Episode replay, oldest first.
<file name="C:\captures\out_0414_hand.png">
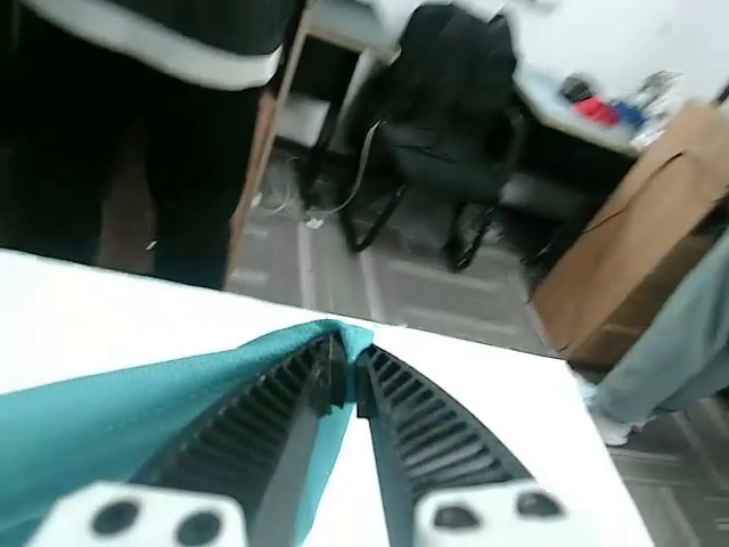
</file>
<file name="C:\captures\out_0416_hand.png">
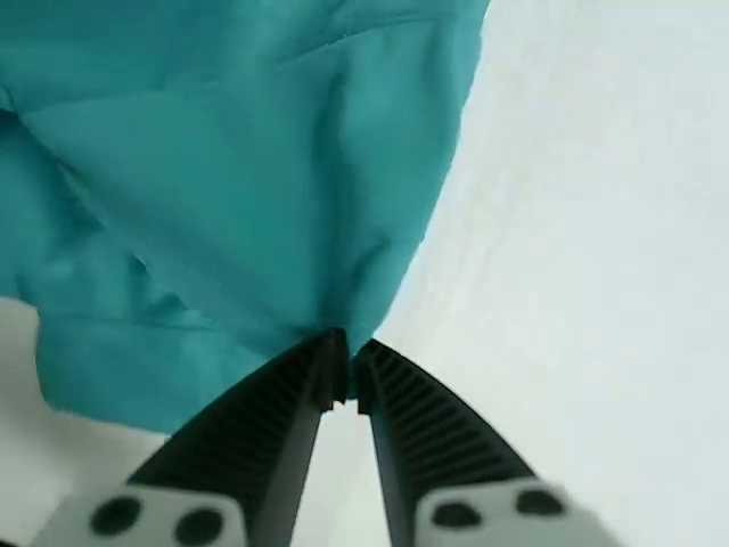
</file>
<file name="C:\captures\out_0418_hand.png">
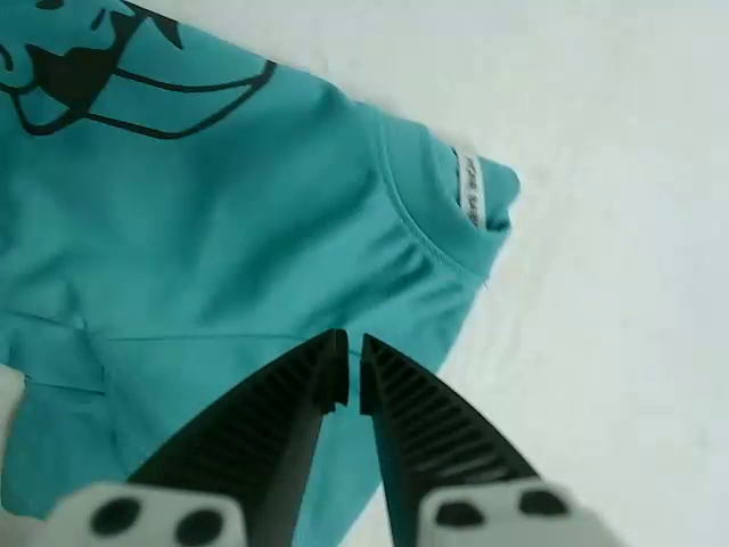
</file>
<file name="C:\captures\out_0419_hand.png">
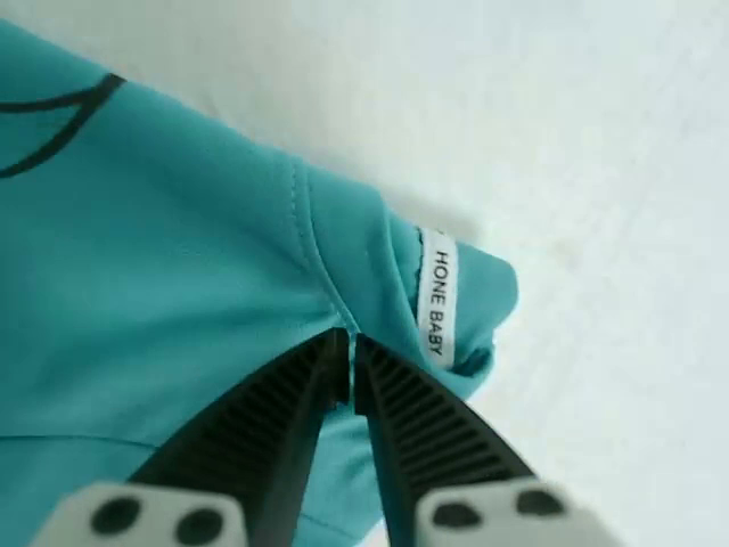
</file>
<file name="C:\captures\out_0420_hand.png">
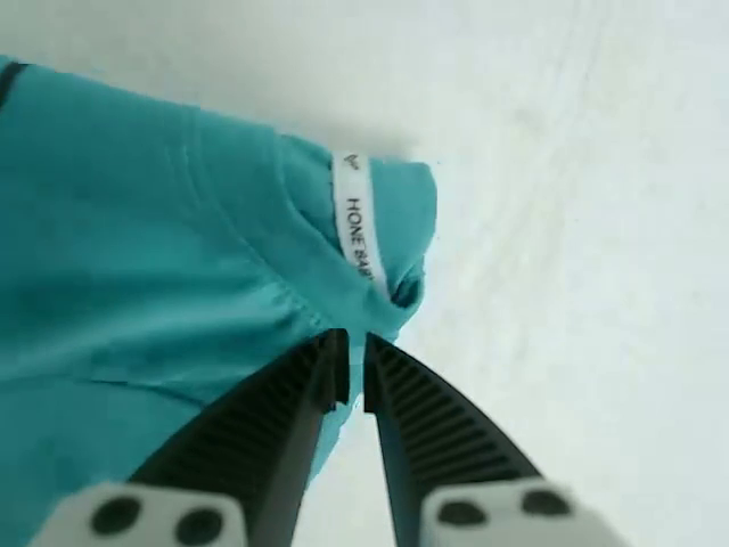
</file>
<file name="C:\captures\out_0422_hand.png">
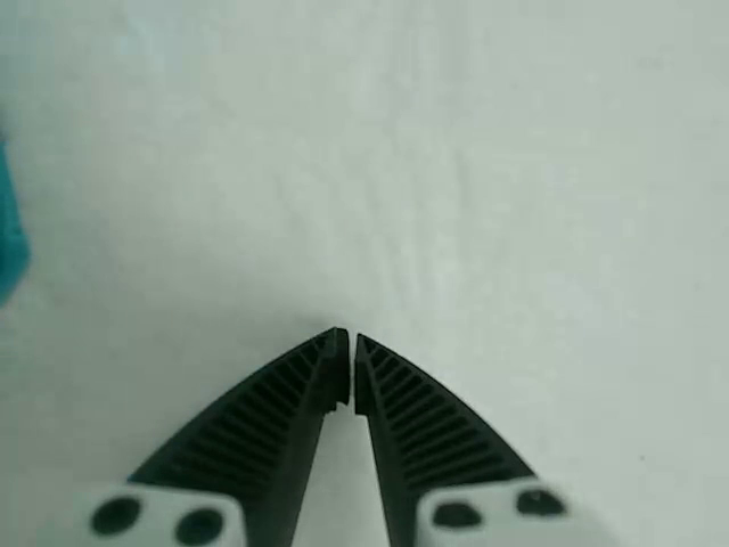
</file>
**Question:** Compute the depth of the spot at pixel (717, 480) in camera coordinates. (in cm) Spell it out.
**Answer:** Seventeen centimetres

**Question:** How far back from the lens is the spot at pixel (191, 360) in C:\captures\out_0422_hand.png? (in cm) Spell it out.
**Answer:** Fourteen centimetres

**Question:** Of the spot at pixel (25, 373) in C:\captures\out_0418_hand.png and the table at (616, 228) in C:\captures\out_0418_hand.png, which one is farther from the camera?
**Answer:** The table at (616, 228) in C:\captures\out_0418_hand.png

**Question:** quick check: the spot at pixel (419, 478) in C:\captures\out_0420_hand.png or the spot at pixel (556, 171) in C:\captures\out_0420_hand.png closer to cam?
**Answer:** The spot at pixel (419, 478) in C:\captures\out_0420_hand.png

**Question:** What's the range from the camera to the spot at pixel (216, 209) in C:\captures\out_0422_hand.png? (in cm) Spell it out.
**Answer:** Fourteen centimetres

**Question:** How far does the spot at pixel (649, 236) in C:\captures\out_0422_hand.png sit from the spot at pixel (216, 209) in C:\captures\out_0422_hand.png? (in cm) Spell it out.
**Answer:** Thirteen centimetres

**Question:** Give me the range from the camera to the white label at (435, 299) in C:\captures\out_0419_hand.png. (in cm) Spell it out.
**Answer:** Fourteen centimetres

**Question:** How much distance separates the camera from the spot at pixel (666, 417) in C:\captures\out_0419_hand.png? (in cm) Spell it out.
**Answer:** Eighteen centimetres

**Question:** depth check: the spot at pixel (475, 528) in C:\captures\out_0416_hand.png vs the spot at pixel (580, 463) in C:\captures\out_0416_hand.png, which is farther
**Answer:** The spot at pixel (580, 463) in C:\captures\out_0416_hand.png

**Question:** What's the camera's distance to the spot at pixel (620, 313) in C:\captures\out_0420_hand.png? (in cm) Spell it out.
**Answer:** Seventeen centimetres

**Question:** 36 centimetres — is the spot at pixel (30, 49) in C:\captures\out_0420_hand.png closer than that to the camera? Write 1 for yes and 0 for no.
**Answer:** 1

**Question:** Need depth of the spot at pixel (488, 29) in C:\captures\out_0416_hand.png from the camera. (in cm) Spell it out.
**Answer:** Twenty-one centimetres

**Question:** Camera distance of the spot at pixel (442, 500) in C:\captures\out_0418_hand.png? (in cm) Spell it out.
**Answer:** Eight centimetres

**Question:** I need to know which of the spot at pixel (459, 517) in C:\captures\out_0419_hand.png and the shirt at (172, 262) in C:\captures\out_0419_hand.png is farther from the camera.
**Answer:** The shirt at (172, 262) in C:\captures\out_0419_hand.png

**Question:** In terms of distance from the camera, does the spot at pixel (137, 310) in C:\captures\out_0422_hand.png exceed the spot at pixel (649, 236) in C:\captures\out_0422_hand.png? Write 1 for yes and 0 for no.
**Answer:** 0

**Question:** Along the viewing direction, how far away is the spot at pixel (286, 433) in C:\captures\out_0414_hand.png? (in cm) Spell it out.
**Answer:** Ten centimetres

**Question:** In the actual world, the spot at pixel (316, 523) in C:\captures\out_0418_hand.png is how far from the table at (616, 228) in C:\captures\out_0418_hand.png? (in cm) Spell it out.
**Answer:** Twenty centimetres

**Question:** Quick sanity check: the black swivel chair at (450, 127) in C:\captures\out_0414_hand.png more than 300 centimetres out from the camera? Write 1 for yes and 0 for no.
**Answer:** 0

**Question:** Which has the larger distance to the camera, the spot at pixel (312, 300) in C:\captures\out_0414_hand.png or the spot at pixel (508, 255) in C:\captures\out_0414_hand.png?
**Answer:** The spot at pixel (508, 255) in C:\captures\out_0414_hand.png

